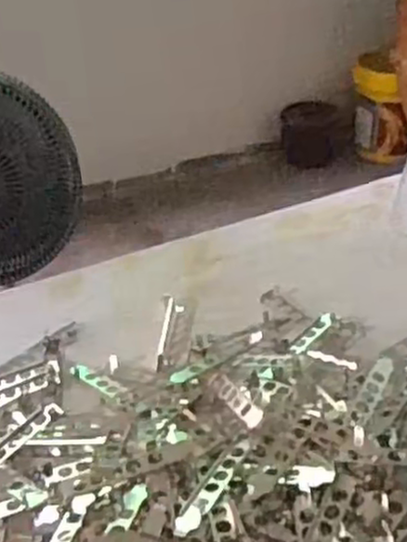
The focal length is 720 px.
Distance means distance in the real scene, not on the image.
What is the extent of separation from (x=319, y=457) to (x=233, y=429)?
3.49 inches

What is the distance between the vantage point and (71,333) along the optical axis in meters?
0.80

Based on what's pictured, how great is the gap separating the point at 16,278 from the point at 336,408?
0.74 meters

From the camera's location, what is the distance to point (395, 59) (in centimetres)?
280.6

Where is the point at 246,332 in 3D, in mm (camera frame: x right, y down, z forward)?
(46, 66, 765)

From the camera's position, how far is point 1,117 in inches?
43.64

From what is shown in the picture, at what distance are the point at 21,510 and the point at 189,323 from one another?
0.30 m

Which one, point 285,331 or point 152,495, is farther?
point 285,331

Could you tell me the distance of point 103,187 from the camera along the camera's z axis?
8.876 ft

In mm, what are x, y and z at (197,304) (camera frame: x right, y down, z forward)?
(-7, 40, 841)

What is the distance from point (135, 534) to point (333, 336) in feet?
1.07

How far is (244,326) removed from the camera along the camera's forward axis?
0.78 metres

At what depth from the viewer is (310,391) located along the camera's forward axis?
656 mm

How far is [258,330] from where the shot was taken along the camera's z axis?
76.6cm

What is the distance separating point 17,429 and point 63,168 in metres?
0.62

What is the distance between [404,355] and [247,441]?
210 millimetres

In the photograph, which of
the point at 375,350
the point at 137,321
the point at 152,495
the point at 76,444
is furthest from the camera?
the point at 137,321

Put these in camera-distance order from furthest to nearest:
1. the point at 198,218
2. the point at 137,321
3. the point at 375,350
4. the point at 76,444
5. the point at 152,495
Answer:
the point at 198,218 → the point at 137,321 → the point at 375,350 → the point at 76,444 → the point at 152,495

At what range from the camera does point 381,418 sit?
0.63 m

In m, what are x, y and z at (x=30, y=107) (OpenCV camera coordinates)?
(-0.265, -0.247, 1.123)

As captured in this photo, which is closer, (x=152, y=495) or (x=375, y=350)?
(x=152, y=495)

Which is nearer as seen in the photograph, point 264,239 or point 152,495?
point 152,495

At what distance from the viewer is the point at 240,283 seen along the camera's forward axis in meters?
0.87
